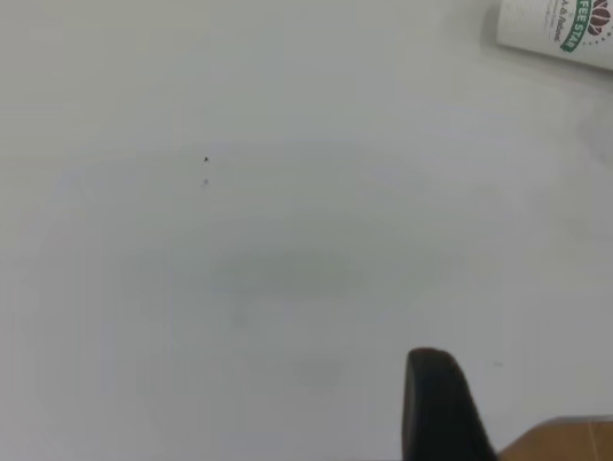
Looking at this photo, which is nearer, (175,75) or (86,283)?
(86,283)

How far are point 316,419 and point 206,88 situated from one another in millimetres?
286

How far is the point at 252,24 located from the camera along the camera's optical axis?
2.010ft

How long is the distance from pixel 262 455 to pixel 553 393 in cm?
19.5

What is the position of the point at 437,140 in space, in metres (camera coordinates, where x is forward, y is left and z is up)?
(0.555, -0.102, 0.071)

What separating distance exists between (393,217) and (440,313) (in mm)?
81

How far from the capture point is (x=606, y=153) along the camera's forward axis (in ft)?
1.785

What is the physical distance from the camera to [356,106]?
1.876ft

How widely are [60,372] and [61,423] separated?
36 millimetres

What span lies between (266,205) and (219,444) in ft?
0.586

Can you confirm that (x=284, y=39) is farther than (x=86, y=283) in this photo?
Yes

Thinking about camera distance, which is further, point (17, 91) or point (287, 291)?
point (17, 91)

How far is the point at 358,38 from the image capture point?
60.2 cm

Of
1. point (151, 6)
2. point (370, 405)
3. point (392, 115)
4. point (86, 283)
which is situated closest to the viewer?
point (370, 405)

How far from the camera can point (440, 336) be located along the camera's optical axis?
1.594 feet

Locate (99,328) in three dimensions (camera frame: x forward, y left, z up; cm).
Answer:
(49.7, 14.7, -7.0)

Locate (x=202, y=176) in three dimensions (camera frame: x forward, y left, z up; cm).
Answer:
(54.8, 8.2, 4.3)

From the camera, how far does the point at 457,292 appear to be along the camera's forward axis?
19.66 inches

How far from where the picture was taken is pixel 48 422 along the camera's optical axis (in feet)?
1.541

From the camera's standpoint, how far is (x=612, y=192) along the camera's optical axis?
1.737 feet

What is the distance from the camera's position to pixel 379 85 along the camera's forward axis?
58.0 cm

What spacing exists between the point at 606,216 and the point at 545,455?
0.871m

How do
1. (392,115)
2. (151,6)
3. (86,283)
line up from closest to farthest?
(86,283) → (392,115) → (151,6)
